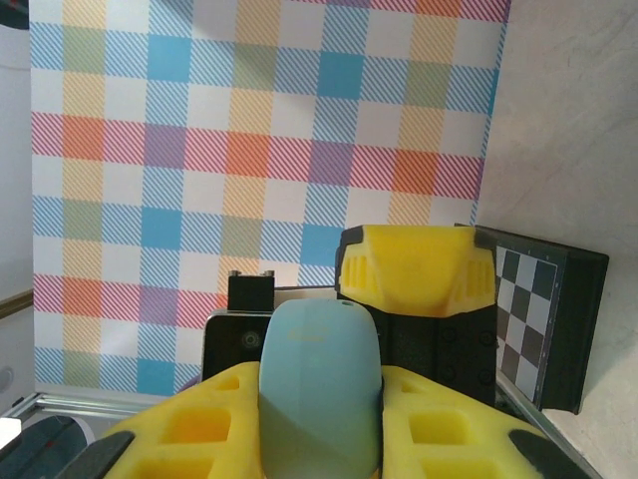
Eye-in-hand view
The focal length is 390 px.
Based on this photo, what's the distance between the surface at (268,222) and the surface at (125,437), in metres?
about 0.781 metres

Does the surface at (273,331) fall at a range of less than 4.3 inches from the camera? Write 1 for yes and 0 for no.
1

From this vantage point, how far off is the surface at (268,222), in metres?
about 0.835 metres

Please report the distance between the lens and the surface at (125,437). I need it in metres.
about 0.061 metres

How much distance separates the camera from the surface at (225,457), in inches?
about 2.2 inches

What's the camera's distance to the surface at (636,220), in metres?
about 0.373 metres

